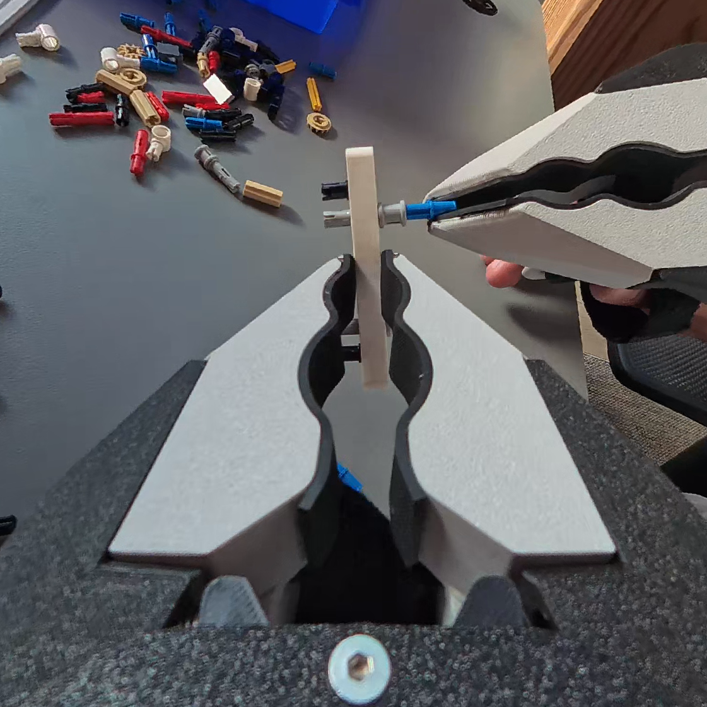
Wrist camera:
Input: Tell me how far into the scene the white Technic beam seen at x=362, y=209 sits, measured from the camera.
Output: 0.142 m
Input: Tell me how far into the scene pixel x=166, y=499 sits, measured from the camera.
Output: 0.073 m
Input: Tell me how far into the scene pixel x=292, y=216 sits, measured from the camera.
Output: 0.222 m
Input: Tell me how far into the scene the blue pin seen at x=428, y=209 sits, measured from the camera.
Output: 0.144 m
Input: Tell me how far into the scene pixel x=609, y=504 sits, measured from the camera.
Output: 0.071 m
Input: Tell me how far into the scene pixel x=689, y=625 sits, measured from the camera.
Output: 0.058 m
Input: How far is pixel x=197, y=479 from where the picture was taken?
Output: 0.076 m
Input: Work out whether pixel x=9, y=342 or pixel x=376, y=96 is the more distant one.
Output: Pixel x=376, y=96
